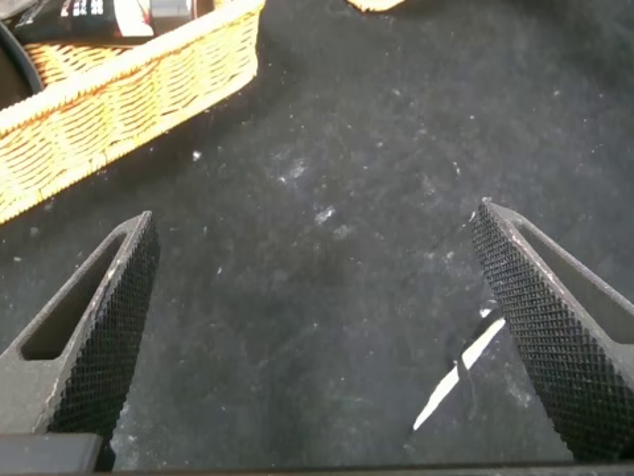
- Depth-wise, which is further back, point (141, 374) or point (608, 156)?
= point (608, 156)
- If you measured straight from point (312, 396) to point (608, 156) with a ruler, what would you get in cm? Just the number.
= 28.7
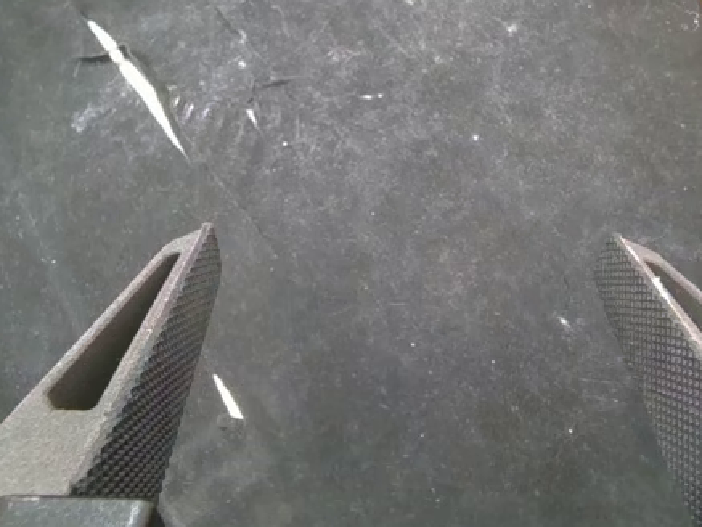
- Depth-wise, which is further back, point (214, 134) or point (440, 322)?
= point (214, 134)
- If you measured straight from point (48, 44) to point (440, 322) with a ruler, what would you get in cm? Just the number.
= 25.9
